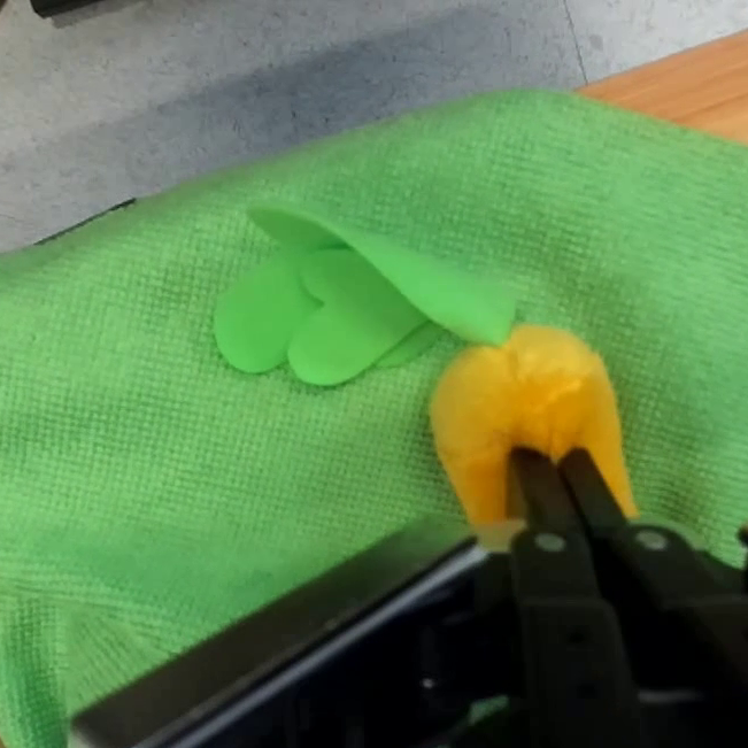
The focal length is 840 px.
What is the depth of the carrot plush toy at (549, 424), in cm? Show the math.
Physical size: about 3.9 cm
Opposite edges: (435, 445), (618, 413)
Size in pixels = sqrt((618 - 435)^2 + (445 - 413)^2) = 186 px
Depth = focal length * physical size / size in pixels = 840 * 3.9 / 186 = 17.6 cm
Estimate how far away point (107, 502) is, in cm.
20.0
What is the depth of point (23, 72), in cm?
73.9
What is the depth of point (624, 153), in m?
0.187
